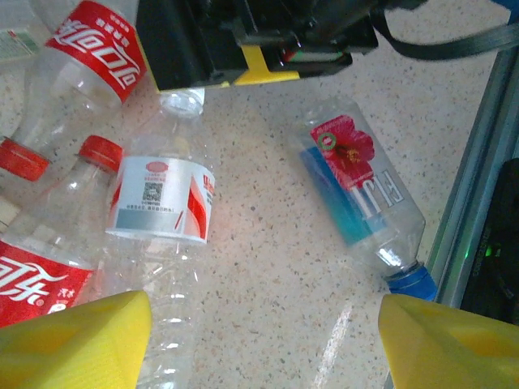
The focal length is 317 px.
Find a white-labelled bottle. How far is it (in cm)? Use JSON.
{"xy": [161, 200], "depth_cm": 19.0}
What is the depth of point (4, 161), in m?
0.204
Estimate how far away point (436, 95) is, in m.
0.311
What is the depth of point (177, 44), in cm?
13.7
